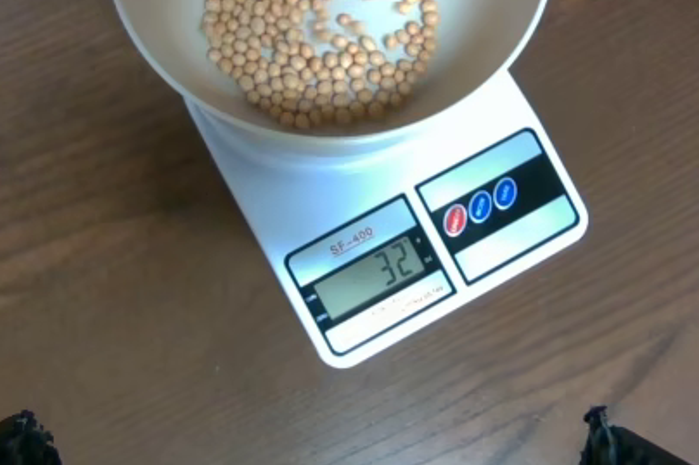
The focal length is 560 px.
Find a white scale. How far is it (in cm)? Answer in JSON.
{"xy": [398, 230], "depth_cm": 27.4}
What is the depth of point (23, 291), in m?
0.288
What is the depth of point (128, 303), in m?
0.287
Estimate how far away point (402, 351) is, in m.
0.284
